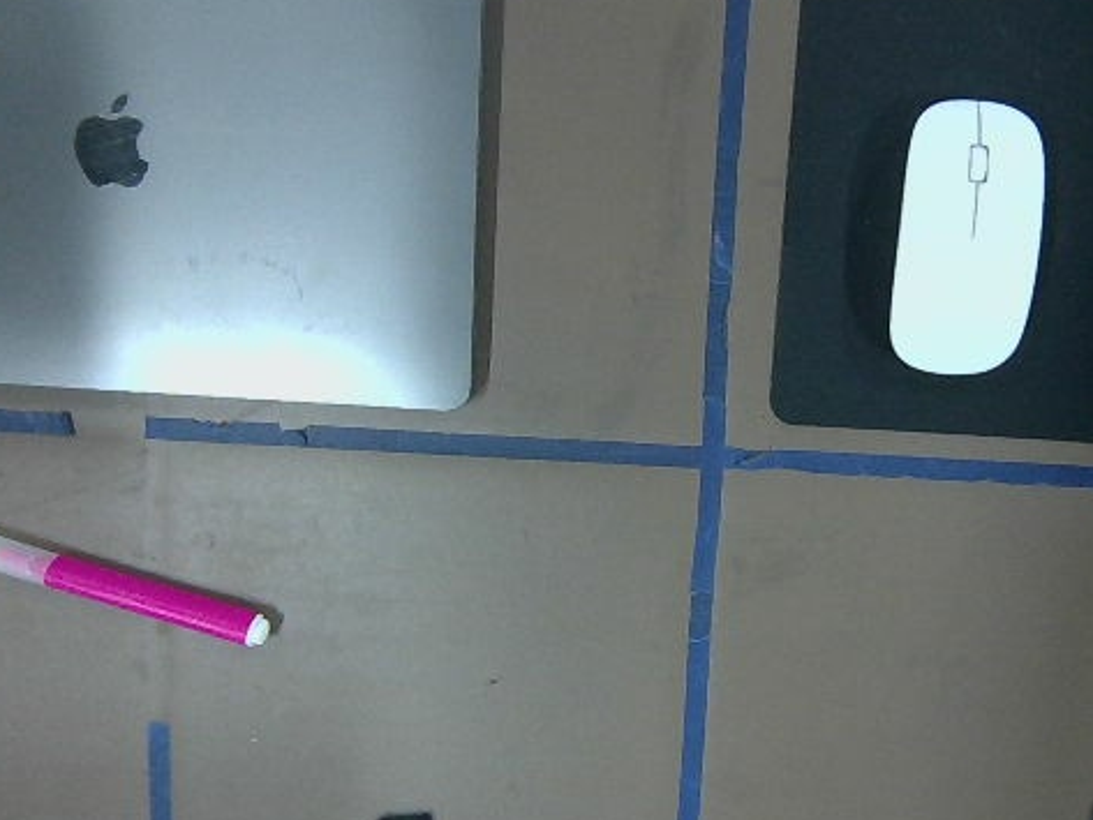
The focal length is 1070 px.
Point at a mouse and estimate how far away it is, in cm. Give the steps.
Location: (967, 250)
Endpoints: (955, 375), (983, 99)
Size in pixels = √((983 - 955)² + (375 - 99)²) = 277 px
True size ≈ 11.3 cm
Distance from the camera = focal length × true size / size in pixels = 1070 × 11.3 / 277 = 43.6 cm
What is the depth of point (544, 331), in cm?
46.6
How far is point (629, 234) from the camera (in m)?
0.460
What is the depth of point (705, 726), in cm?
49.7
